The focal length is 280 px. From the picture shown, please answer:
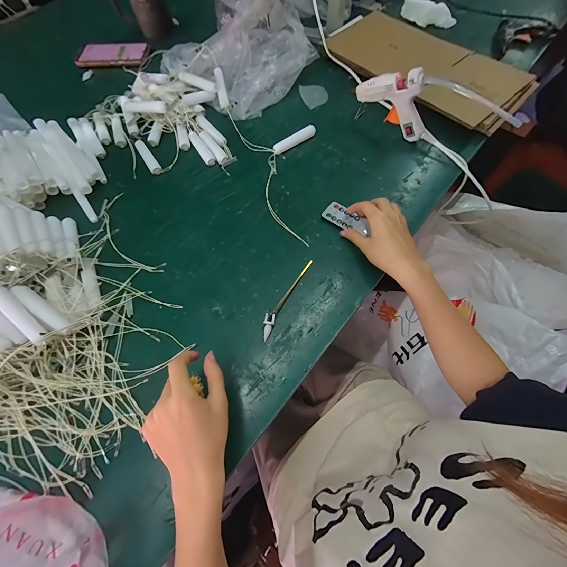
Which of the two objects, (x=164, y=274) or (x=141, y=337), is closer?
(x=141, y=337)

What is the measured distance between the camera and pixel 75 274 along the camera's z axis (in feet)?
1.33

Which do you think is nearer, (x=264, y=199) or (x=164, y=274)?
(x=164, y=274)

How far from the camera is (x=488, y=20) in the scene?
0.71 m

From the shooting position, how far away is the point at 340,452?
0.46 meters

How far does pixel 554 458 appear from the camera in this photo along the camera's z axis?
0.21m

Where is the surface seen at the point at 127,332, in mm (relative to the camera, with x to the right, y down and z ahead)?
(-219, 69, 386)

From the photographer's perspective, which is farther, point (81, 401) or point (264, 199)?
point (264, 199)

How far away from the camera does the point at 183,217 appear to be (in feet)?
1.54

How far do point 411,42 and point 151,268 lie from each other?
73.1cm

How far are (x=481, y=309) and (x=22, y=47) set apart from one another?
126.9 centimetres

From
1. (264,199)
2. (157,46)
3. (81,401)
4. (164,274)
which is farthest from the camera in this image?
(157,46)

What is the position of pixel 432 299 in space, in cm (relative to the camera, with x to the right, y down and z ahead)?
(18.9, 2.1, 35.0)

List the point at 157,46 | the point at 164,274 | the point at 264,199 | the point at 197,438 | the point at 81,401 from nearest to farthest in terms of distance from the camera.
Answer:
the point at 197,438 < the point at 81,401 < the point at 164,274 < the point at 264,199 < the point at 157,46

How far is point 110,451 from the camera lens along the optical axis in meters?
0.33

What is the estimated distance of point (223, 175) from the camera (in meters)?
0.50

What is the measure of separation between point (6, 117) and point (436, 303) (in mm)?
860

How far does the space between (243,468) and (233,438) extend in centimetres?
54.7

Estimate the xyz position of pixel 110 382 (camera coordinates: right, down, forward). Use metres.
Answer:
(-0.225, 0.129, 0.358)

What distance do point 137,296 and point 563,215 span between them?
2.450 ft

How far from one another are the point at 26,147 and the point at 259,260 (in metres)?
0.50

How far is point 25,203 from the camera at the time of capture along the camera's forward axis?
467 mm

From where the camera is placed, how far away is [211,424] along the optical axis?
0.913 ft
